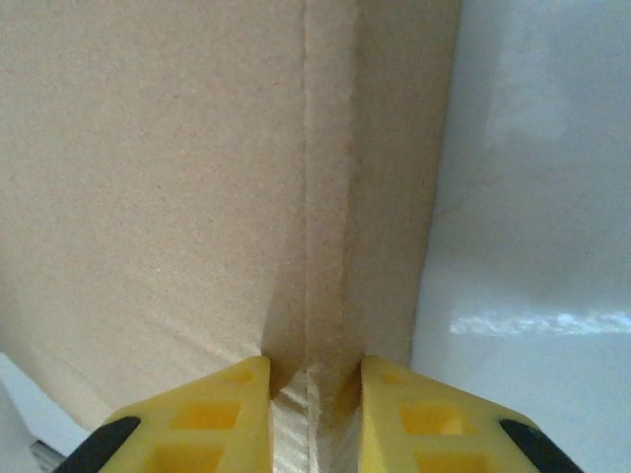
In the real scene, the box seen at [148, 177] and the point at [128, 43] are separated by 32 millimeters, point to point.
Judging by eye, the box seen at [148, 177] is 103 millimeters from the camera.
The scene depth at the point at [540, 24] is 78 millimeters.
Relative to the camera, the point at [128, 43] sits at a depth of 89 millimeters.
Measured in 3D, the distance from the point at [274, 119] to the point at [259, 240] is 26 millimeters.
In camera coordinates, the point at [259, 240] has a depth of 83 millimeters.
